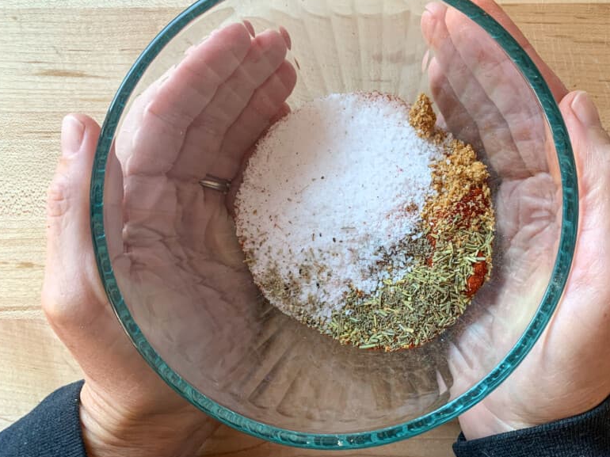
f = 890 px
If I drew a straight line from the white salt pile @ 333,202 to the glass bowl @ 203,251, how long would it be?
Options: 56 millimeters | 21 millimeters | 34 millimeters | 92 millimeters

56 millimeters

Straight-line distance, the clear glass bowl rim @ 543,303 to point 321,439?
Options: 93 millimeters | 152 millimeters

93 millimeters

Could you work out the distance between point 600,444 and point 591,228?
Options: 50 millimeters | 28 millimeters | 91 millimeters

91 millimeters

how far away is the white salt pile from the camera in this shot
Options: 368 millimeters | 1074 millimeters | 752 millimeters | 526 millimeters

368 millimeters

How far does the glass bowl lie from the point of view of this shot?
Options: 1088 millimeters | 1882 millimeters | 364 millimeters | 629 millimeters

364 millimeters

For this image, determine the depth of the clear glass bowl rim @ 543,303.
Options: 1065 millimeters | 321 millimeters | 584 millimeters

321 millimeters

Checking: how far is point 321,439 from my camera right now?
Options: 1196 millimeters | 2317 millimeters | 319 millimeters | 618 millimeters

319 millimeters

